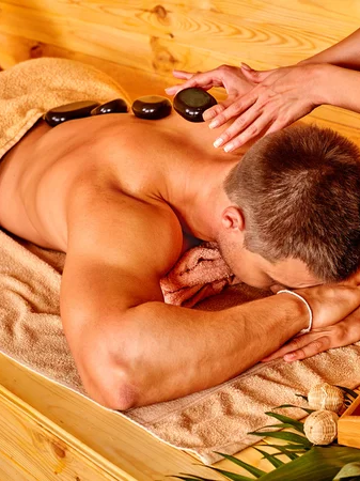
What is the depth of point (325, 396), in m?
1.662
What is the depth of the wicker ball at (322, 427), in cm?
154.0
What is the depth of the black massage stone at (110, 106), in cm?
241.8
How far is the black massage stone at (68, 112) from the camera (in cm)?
245.1
